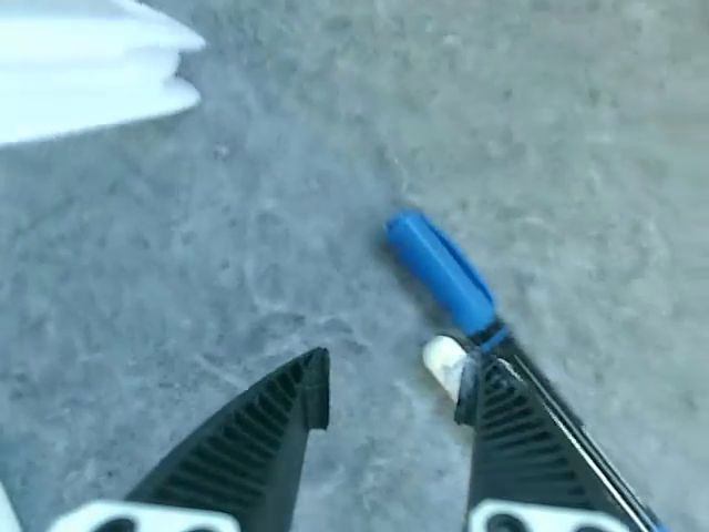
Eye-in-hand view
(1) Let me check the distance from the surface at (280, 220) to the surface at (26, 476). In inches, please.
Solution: Around 3.8 inches
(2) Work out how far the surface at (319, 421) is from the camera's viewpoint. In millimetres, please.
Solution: Around 120 millimetres
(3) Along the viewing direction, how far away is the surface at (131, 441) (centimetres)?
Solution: Around 13.6 centimetres
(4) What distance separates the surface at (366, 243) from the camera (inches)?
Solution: Around 6.1 inches
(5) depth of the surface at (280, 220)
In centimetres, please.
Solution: Around 15.3 centimetres
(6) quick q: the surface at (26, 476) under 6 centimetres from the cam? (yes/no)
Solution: No
